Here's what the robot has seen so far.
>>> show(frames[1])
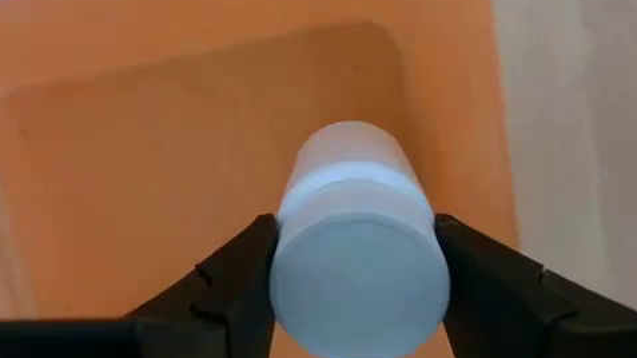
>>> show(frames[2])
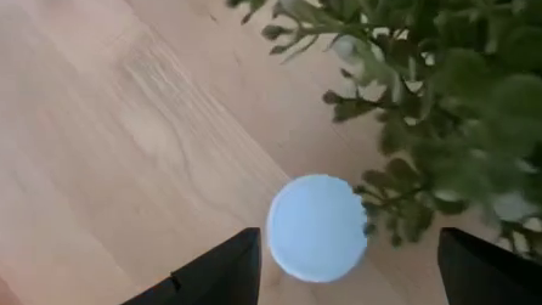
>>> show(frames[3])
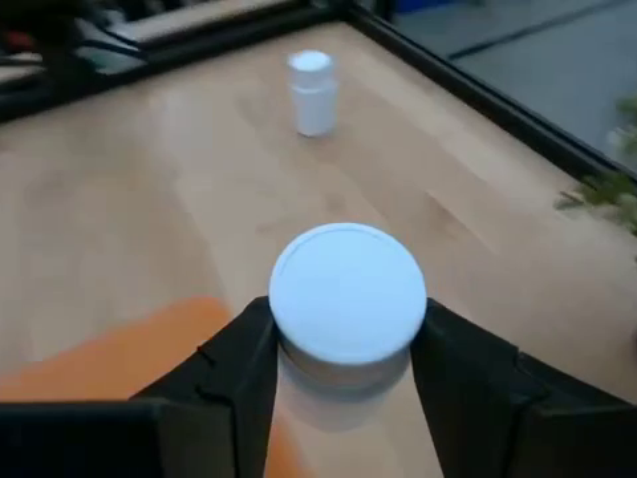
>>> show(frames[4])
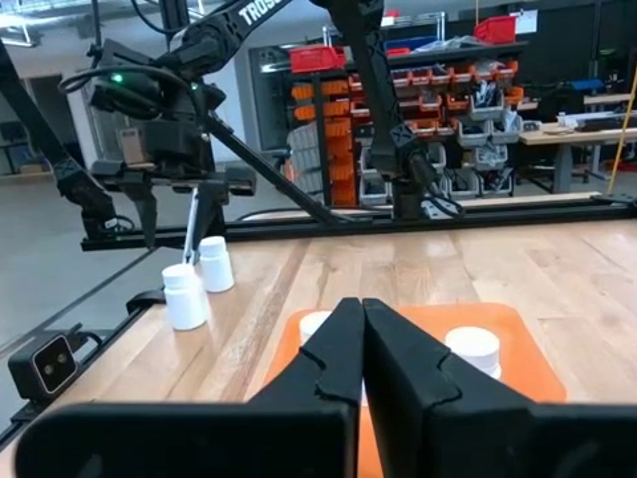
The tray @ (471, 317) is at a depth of 14.9 inches.
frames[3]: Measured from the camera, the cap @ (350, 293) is 3.8 inches away.
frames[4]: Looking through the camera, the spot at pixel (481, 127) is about 90.6 inches away.
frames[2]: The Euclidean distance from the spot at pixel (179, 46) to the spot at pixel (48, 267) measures 5.4 inches.
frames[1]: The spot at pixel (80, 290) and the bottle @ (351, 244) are 5.6 inches apart.
